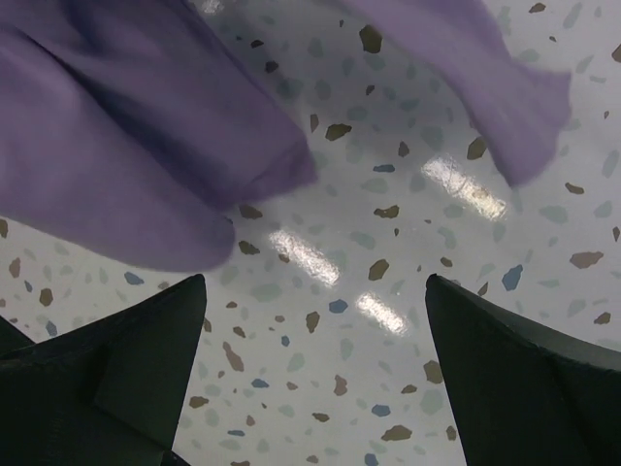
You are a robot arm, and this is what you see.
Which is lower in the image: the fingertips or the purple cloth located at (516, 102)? the fingertips
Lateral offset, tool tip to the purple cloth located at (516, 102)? 0.144m to the right
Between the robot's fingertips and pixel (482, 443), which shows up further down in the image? pixel (482, 443)
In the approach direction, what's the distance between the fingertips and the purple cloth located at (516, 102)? 0.168m
